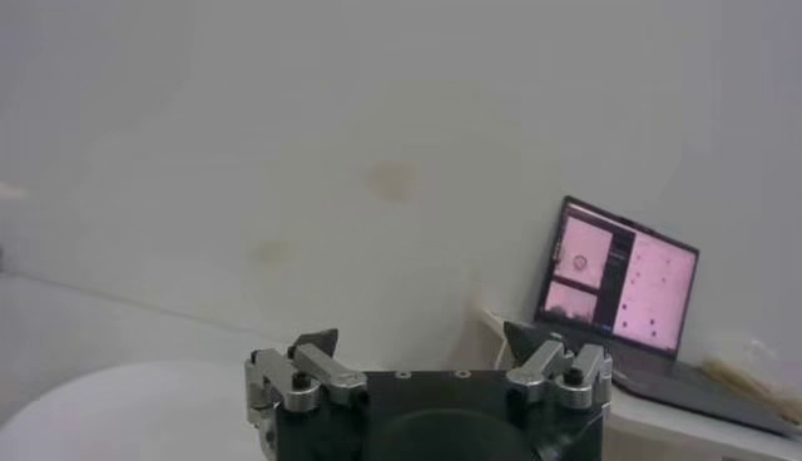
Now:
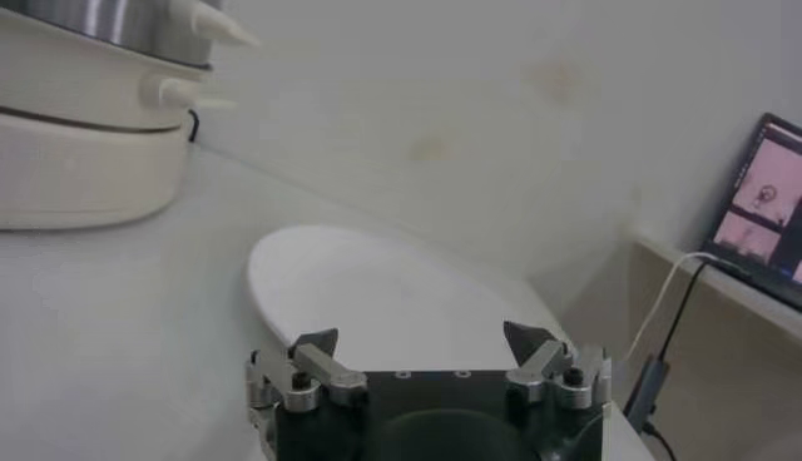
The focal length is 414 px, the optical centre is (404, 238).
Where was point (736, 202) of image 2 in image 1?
[557, 272]
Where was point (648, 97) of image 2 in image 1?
[470, 188]
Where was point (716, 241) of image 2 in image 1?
[546, 308]
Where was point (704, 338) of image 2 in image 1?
hidden
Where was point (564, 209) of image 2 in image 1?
[412, 295]
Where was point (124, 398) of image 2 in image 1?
out of view
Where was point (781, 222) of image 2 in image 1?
[595, 285]
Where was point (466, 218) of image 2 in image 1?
[317, 315]
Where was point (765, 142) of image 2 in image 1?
[570, 219]
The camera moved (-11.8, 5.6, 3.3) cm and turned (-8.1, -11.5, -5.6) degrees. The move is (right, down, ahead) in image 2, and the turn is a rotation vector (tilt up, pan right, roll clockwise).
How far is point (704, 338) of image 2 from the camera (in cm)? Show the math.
Match in image 1: hidden, so can't triangulate
Depth by eye ≈ 75.9 cm
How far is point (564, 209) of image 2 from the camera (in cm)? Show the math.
Match in image 1: (412, 295)
Lens distortion: small
With the camera's turn undone = (412, 295) rotated by (8.1, 11.5, 5.6) degrees = (493, 241)
Parallax in x = 493 - 564 = -71 px
Pixels from centre = 493 - 404 = 89 px
Depth = (focal length × move right - pixels from centre × move ahead) / parallax = (414 × (-11.8) - 89 × 3.3) / (-71) = (-4885.2 - 293.7) / (-71) = -5178.9 / (-71) = 72.9 cm
